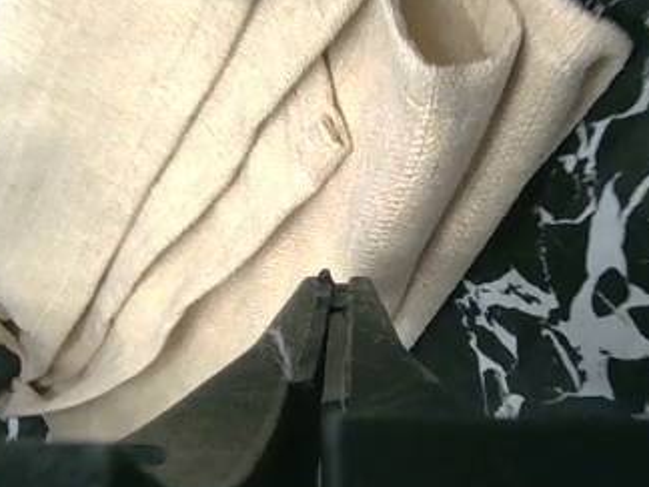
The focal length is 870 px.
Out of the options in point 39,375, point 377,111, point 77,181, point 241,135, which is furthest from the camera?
point 39,375

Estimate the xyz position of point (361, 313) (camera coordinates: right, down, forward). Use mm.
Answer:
(5, 10, 123)

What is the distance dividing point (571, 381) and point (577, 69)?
0.060m

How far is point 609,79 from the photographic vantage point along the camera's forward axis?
0.135 m

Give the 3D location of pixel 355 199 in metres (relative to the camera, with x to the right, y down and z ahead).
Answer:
(0.006, -0.009, 0.173)

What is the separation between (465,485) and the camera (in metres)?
0.033

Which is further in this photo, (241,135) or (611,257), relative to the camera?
(241,135)

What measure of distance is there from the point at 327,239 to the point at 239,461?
0.119m

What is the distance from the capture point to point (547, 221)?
0.155 metres

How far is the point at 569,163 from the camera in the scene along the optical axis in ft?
0.487

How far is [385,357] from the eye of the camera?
10.4cm

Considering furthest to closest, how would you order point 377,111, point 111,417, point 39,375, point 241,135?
1. point 39,375
2. point 111,417
3. point 241,135
4. point 377,111

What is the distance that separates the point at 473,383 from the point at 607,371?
0.032 meters

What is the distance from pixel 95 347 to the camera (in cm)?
27.7

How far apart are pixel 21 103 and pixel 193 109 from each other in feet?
0.218

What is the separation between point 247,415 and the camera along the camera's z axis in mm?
87

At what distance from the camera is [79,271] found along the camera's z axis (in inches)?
10.27

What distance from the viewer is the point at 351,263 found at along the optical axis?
0.172 m

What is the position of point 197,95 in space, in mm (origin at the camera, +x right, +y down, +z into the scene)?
(-29, -35, 202)

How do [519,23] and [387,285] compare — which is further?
[387,285]

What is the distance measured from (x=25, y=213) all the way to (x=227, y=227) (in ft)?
0.276

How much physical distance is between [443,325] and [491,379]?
15 millimetres

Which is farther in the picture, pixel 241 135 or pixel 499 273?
pixel 241 135
